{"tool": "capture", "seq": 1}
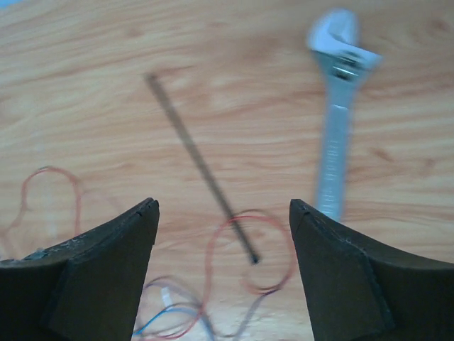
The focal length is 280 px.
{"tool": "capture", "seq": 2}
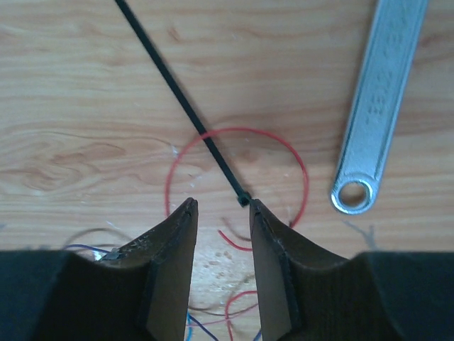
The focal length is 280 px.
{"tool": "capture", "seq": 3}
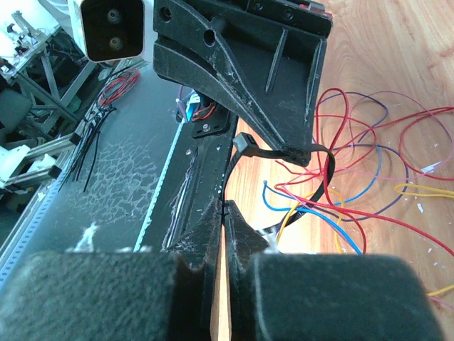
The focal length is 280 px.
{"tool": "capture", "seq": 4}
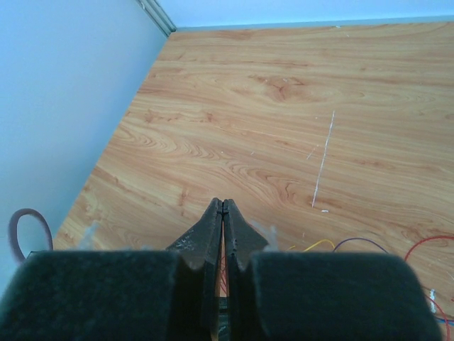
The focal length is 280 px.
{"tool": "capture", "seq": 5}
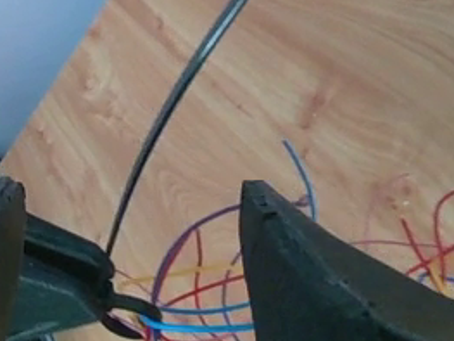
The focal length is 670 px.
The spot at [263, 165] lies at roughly 471 mm from the camera.
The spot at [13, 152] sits 717 mm from the camera.
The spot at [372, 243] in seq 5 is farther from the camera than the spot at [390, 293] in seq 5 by 309 mm.
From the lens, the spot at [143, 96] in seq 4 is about 737 mm away.
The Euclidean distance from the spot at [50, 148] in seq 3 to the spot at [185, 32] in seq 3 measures 803 mm.
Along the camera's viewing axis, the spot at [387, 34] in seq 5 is 436 mm out.
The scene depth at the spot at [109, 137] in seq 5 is 604 mm.
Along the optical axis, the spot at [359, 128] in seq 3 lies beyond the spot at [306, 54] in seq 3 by 164 mm.
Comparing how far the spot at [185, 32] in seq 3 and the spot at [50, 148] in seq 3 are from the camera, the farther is the spot at [50, 148] in seq 3.
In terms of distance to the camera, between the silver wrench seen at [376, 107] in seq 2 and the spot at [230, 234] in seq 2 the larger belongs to the spot at [230, 234] in seq 2.
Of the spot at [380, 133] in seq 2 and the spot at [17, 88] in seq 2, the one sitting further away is the spot at [17, 88] in seq 2.
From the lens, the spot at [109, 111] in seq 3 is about 756 mm away.
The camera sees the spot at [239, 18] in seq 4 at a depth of 660 mm.
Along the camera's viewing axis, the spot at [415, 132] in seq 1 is 249 mm out.
